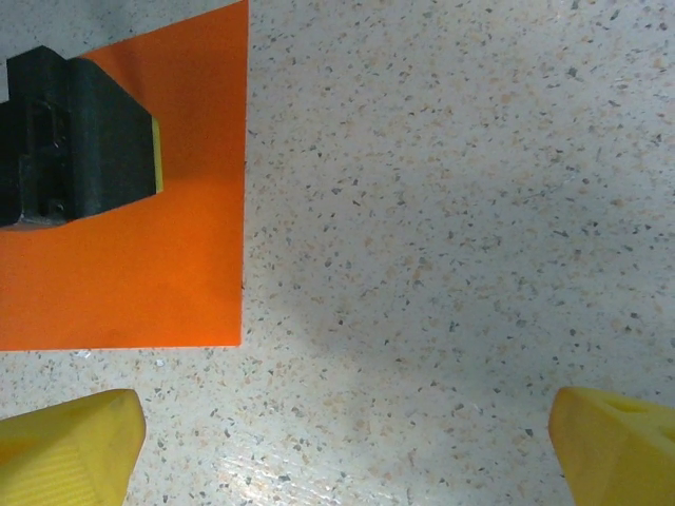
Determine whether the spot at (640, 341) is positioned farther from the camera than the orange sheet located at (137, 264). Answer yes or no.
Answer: no
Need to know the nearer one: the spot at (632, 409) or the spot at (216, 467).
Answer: the spot at (632, 409)
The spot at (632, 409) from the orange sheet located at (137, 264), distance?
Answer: ~226 millimeters
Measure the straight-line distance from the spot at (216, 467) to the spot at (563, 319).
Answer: ~164 millimeters
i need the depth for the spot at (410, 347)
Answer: ~171 millimeters
